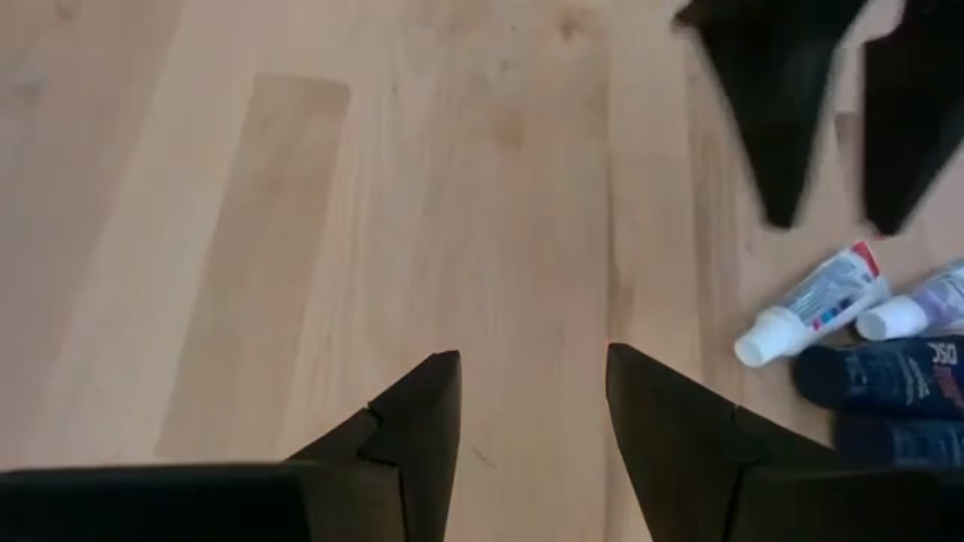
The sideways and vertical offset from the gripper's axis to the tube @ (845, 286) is 16.7 centimeters right and 3.1 centimeters down.
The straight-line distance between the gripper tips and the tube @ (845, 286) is 21.1 centimeters.
